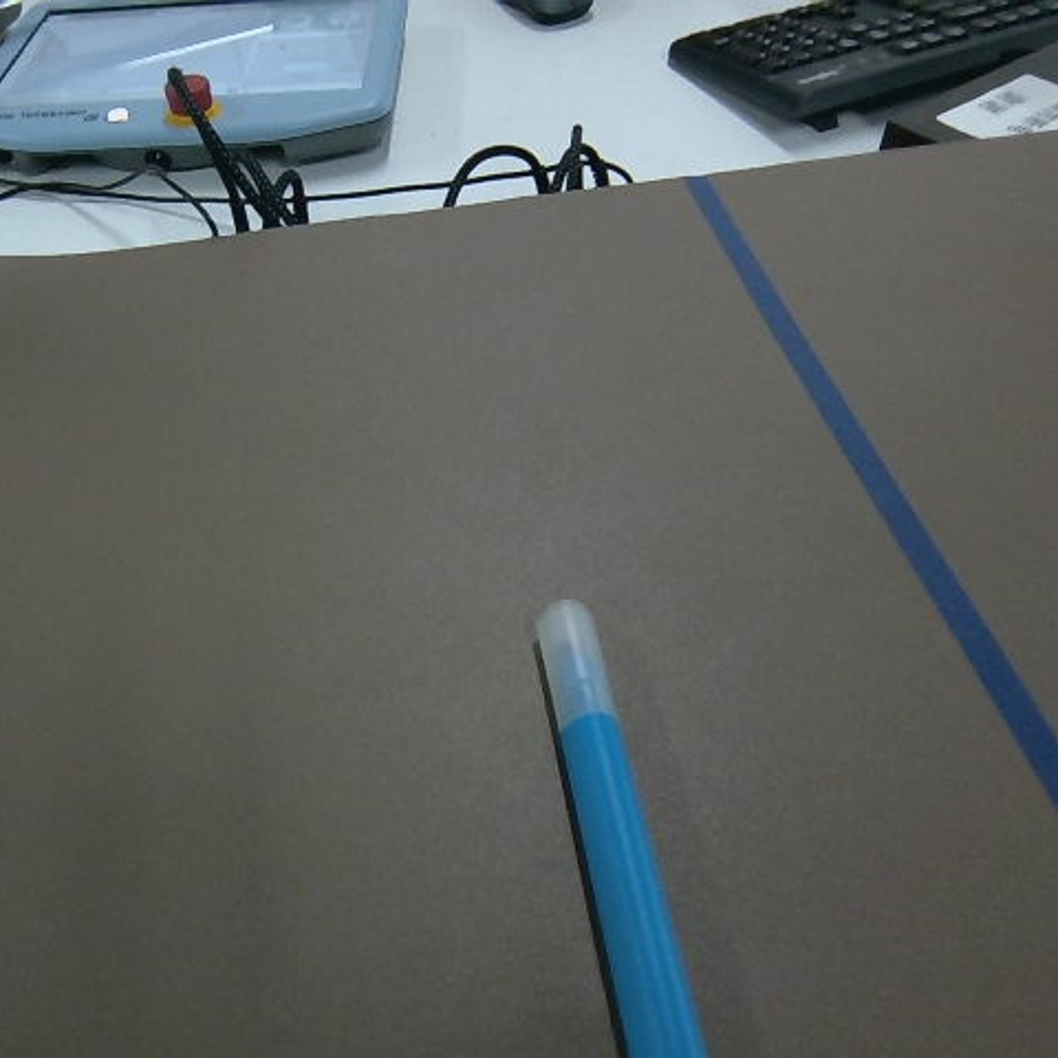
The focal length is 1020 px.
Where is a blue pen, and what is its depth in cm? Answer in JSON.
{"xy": [651, 992], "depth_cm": 21.1}
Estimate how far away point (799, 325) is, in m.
0.37
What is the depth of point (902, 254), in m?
0.39
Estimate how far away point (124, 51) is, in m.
0.73
